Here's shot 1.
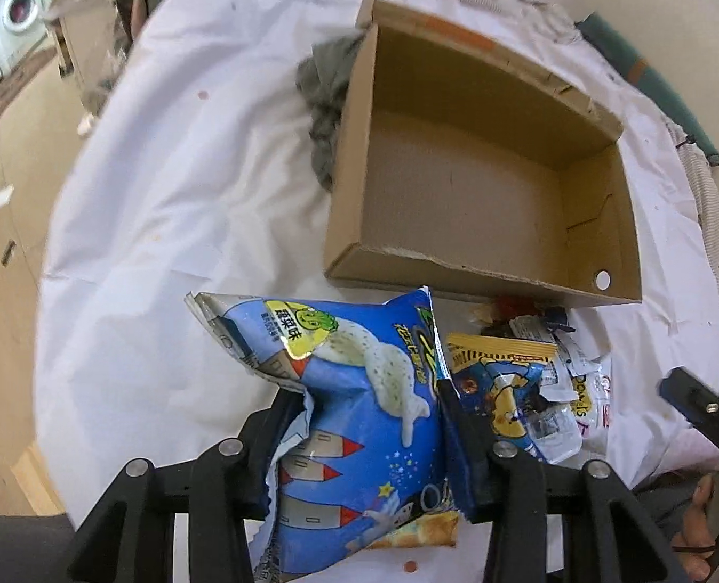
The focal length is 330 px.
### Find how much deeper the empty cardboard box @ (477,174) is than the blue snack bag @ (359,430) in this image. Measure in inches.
Approximately 9.1 in.

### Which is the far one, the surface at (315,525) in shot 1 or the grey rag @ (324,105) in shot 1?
The grey rag @ (324,105) in shot 1, by depth.

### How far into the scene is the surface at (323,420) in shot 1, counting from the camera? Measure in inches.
It's 3.0 in away.

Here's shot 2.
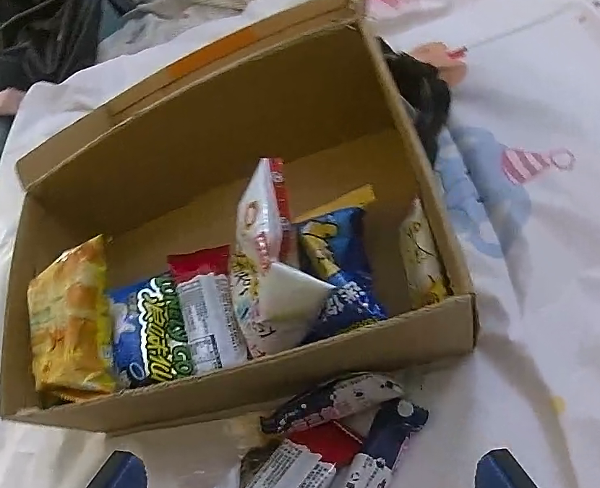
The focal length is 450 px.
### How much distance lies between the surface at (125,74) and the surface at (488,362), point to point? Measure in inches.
It's about 29.0 in.

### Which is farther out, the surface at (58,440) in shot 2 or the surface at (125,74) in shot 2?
The surface at (125,74) in shot 2 is deeper.

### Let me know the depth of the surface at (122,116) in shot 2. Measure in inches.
Maybe 18.0 in.

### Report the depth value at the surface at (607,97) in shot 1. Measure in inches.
Maybe 20.4 in.

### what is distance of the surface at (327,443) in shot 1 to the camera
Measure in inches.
Close to 2.9 in.

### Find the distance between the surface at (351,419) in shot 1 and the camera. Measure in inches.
I'd estimate 3.0 in.

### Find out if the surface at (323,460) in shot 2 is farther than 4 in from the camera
yes

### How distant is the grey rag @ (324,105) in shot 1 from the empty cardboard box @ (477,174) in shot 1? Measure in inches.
approx 6.7 in

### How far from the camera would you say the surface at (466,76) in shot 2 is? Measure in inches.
That's 13.9 in.

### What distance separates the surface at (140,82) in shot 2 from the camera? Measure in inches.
Around 17.5 in.

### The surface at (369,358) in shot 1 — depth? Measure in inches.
Its depth is about 3.3 in.

